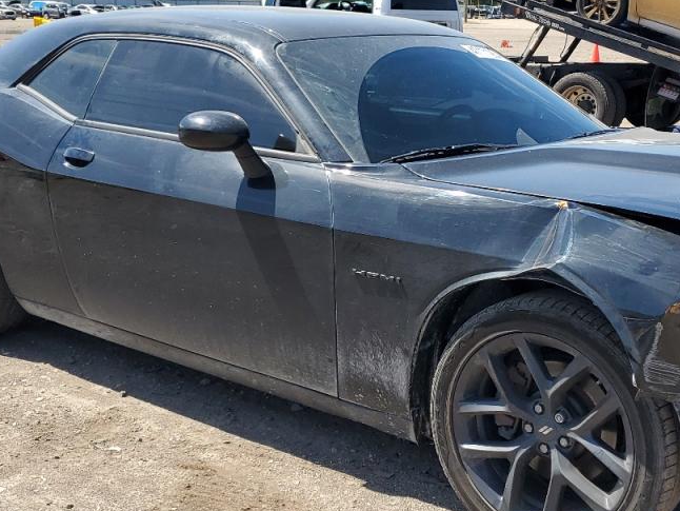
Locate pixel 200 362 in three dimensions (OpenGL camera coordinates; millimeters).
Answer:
(-553, -430, -4136)

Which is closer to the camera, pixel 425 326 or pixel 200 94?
pixel 425 326

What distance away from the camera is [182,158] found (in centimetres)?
406

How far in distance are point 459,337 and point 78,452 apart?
5.63 ft

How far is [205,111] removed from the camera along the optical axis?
3966 millimetres

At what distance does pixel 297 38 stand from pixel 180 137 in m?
0.69

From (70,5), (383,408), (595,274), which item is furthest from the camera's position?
(70,5)

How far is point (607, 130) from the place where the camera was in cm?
446

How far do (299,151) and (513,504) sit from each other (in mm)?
1465

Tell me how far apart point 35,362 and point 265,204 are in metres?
1.95

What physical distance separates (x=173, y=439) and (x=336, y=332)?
1017 mm

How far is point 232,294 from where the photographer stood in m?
3.89

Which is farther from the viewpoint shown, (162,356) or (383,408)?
(162,356)

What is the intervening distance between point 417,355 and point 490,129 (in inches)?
44.5

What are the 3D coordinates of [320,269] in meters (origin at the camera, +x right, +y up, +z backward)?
(-0.07, -0.05, -3.59)

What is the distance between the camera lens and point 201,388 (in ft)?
15.6

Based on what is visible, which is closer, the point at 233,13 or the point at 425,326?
the point at 425,326

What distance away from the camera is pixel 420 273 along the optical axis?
10.9 ft

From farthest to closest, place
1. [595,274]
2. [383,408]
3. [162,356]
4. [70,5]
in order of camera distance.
[70,5] > [162,356] > [383,408] > [595,274]

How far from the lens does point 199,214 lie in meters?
3.94

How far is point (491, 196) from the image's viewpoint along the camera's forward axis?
10.7 feet

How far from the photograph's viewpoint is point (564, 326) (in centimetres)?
300

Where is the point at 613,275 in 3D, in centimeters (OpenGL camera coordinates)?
(79, -6, -289)
